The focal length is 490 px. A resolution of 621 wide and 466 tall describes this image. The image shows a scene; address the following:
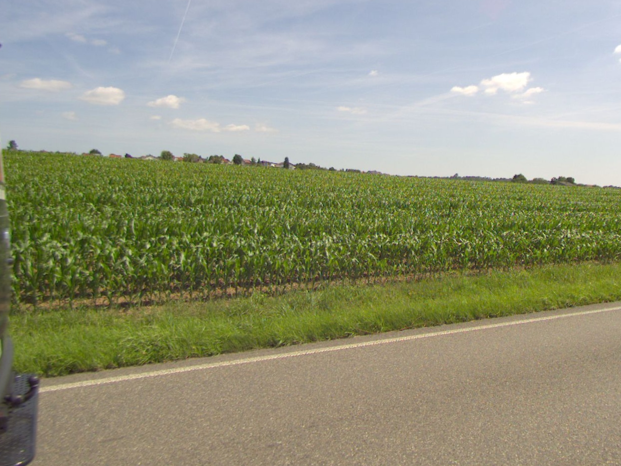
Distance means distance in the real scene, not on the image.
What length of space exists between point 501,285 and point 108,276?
930 centimetres

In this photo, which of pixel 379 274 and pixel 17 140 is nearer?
pixel 17 140

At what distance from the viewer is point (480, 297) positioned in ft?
25.7

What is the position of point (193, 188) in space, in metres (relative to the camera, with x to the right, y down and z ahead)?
(-0.58, -0.22, 2.50)

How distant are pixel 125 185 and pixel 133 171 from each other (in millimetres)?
73

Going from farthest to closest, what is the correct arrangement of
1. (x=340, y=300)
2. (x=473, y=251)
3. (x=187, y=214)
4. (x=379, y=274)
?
(x=473, y=251) > (x=379, y=274) > (x=340, y=300) > (x=187, y=214)

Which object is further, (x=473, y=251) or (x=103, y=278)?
(x=473, y=251)

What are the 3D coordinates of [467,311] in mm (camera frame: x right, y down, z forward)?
(2335, 1118, 7199)

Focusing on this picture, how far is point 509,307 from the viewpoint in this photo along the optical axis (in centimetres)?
764

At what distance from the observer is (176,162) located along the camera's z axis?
2.48 m

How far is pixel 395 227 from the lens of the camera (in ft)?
44.4

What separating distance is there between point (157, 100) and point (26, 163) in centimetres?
64

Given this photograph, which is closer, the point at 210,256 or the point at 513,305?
the point at 210,256

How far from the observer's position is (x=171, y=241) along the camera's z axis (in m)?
2.36

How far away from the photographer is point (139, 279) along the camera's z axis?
2360 millimetres

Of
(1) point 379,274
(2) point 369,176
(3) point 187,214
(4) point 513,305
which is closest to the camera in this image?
(3) point 187,214

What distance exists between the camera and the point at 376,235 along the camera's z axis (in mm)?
12214

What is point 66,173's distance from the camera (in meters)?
2.27

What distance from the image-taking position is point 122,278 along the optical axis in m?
2.30

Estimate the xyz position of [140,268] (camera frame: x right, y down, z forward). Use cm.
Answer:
(-80, 16, 238)

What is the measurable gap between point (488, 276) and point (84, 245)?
9.92m

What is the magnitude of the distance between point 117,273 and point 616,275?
36.9 feet

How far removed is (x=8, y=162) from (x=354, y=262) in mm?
8416
